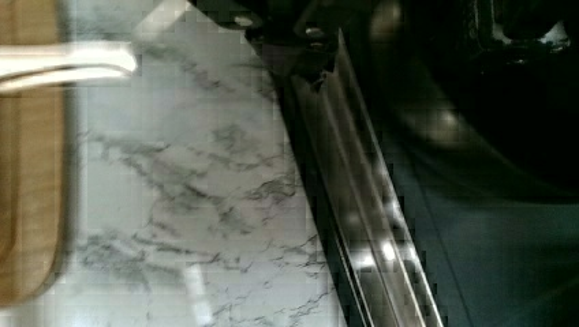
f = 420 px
how about pixel <256, 172>, is it farther than 50 centimetres from the camera
True or false?
false
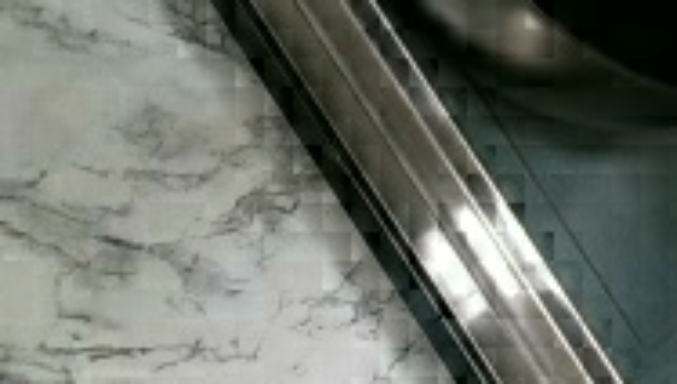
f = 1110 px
how about pixel <327, 150>, is it farther than 10 centimetres from the camera
True or false?
true
